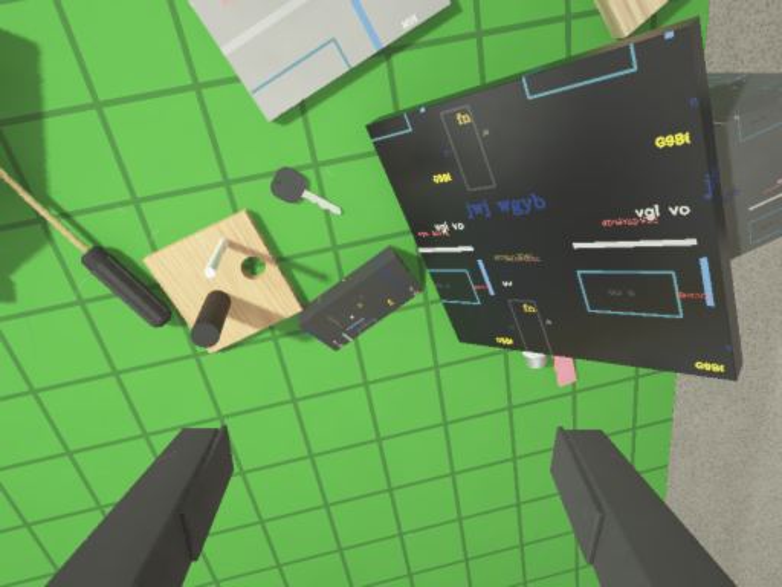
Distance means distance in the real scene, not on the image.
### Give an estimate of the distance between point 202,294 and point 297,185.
100 millimetres

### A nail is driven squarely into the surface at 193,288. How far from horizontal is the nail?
90 deg

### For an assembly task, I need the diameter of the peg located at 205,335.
17 millimetres

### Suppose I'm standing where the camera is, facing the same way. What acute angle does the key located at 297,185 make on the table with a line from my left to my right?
31 deg

